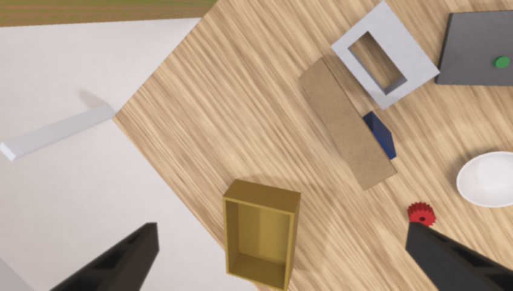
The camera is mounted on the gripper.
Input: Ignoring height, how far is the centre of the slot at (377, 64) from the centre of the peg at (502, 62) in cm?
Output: 14.1
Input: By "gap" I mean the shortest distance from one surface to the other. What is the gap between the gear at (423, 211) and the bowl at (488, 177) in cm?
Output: 5.1
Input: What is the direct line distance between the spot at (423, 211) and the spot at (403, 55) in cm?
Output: 25.6
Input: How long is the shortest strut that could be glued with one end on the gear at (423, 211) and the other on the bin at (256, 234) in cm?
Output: 18.6
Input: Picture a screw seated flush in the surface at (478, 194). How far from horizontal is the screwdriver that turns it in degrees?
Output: 41
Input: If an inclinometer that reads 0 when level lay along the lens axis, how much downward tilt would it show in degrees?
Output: 58
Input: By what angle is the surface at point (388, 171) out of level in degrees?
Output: 37
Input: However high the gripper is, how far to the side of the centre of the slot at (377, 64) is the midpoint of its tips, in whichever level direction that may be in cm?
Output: 5.0
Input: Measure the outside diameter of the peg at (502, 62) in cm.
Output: 1.3
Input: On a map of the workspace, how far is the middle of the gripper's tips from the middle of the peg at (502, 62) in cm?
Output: 18.9
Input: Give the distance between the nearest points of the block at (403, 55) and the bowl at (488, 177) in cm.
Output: 13.4
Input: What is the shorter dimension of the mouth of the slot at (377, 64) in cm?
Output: 3.2
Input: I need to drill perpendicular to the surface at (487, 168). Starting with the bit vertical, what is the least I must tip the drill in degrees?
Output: 0
